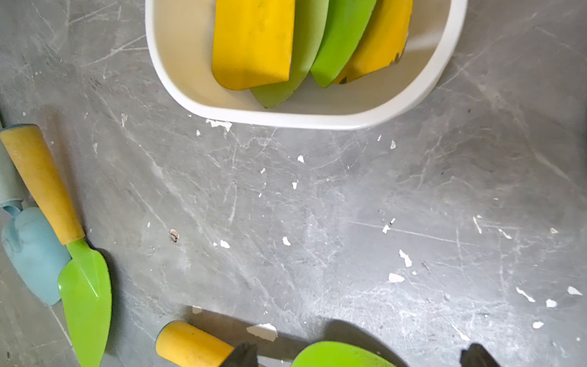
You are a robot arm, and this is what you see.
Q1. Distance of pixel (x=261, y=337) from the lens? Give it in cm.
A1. Roughly 24.5 centimetres.

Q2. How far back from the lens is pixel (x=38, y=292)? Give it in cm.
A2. Roughly 36.0 centimetres.

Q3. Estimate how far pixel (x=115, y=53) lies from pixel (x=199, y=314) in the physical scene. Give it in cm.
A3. Roughly 21.7 centimetres.

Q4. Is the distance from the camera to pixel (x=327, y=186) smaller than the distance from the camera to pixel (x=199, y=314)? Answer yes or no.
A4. Yes.

